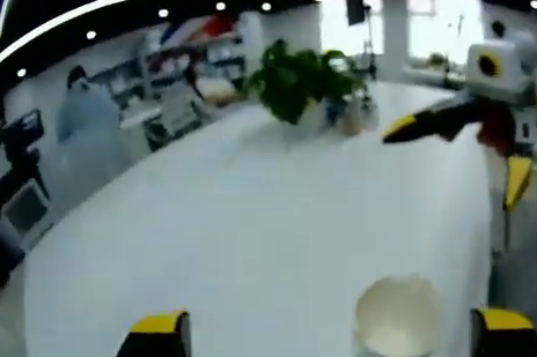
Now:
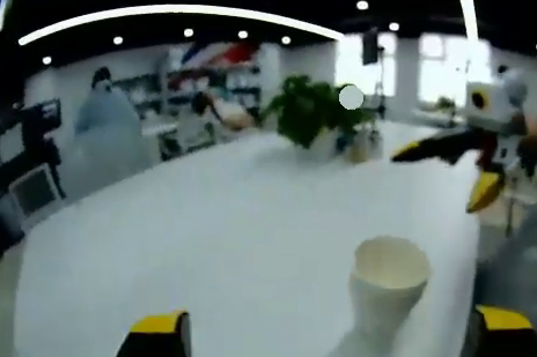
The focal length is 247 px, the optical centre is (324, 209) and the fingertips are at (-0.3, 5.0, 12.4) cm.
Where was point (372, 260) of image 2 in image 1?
[373, 311]
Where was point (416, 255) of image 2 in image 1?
[421, 307]
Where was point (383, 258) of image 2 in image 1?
[385, 310]
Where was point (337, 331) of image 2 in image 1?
out of view
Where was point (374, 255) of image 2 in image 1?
[375, 306]
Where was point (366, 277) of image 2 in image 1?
[367, 337]
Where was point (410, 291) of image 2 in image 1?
[418, 356]
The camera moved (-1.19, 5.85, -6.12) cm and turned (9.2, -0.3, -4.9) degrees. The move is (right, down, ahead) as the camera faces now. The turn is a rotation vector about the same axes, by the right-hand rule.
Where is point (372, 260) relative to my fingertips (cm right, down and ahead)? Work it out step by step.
Match in image 1: (373, 311)
Lens distortion: small
Corrected for the turn = (373, 311) rotated by (-9.2, 0.3, 4.9) degrees = (367, 366)
Disparity in y = 366 - 260 = 106 px
Pixels from centre = 366 - 209 = 157 px
Depth = (focal length * move down - pixels from centre * move ahead) / disparity = (247 * 5.85 - 157 * (-6.12)) / 106 = (1444.95 - (-960.84)) / 106 = 2405.79 / 106 = 22.7 cm
Right of the camera: about 4.5 cm
Down from the camera: about 4.9 cm
From the fingertips = (right, down, depth) - fingertips = (4.5, 4.9, 22.7) - (-0.3, 5.0, 12.4) = (4.8, -0.1, 10.3) cm
Between the fingers? no
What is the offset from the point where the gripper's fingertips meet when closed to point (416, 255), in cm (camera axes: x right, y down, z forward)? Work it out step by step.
Match in image 1: (421, 307)
Lens distortion: significant, but it mostly cancels in the depth
Corrected for the turn = (421, 307) rotated by (-9.2, 0.3, 4.9) degrees = (420, 366)
Disparity in y = 366 - 255 = 111 px
Pixels from centre = 366 - 209 = 157 px
Depth = (focal length * move down - pixels from centre * move ahead) / disparity = (247 * 5.85 - 157 * (-6.12)) / 111 = (1444.95 - (-960.84)) / 111 = 2405.79 / 111 = 21.7 cm
Right of the camera: about 8.5 cm
Down from the camera: about 4.4 cm
From the fingertips = (right, down, depth) - fingertips = (8.5, 4.4, 21.7) - (-0.3, 5.0, 12.4) = (8.8, -0.6, 9.3) cm
Between the fingers? no
